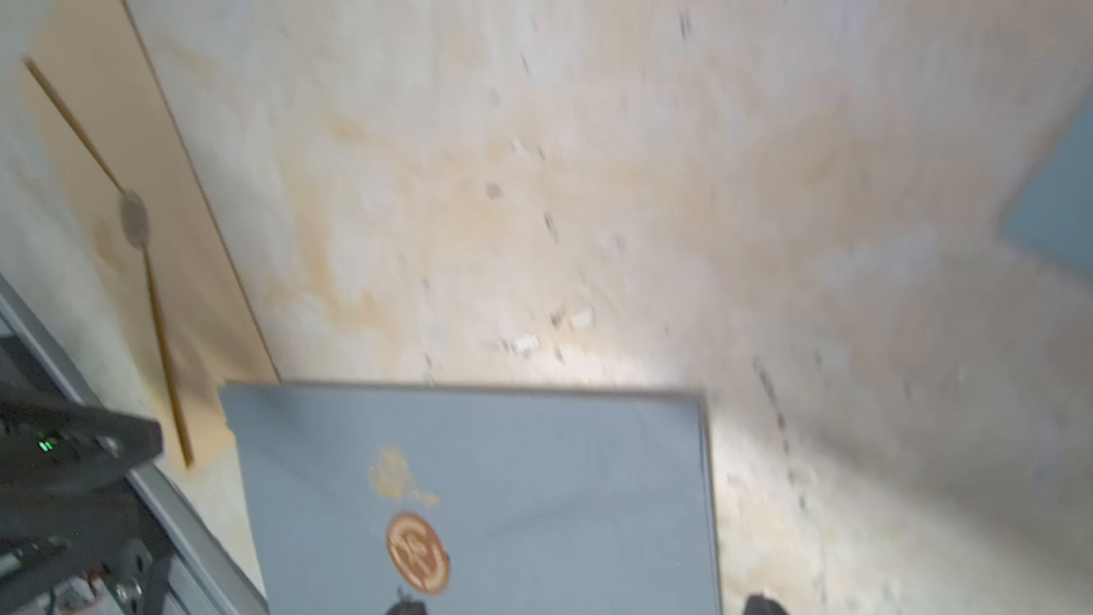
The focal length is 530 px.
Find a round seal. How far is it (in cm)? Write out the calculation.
Location: (416, 549)
Edges: (394, 518), (442, 590)
Size in pixels = √((442 − 394)² + (590 − 518)²) = 87 px
Real size ≈ 3.0 cm
Depth = focal length × real size ÷ size in pixels = 530 × 3.0 ÷ 87 = 18.3 cm
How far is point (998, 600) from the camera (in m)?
0.11
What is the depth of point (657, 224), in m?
0.13
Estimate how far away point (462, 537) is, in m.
0.18
